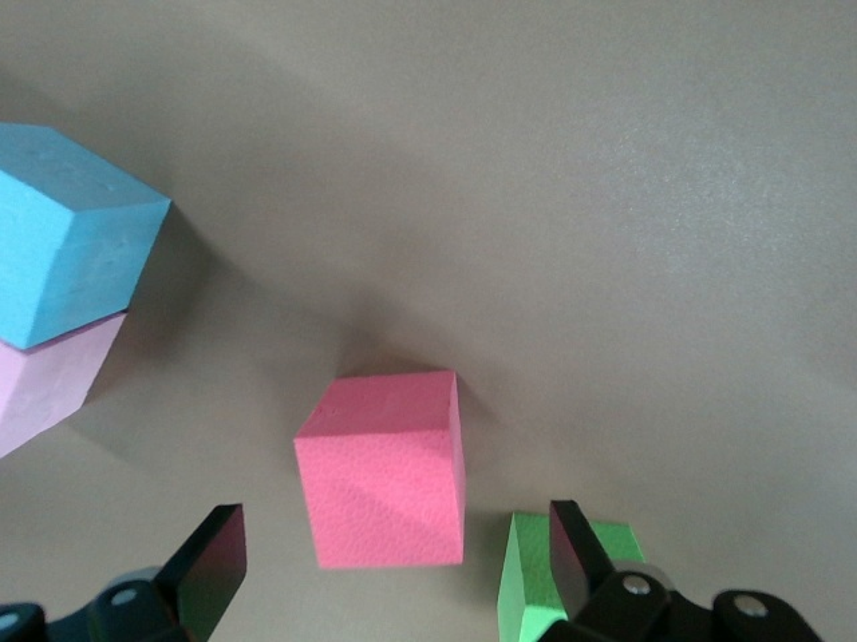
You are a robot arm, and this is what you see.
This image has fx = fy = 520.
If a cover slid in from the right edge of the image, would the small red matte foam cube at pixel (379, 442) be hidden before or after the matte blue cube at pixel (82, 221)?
before
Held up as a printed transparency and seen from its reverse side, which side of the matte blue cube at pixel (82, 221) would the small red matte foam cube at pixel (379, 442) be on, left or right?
left
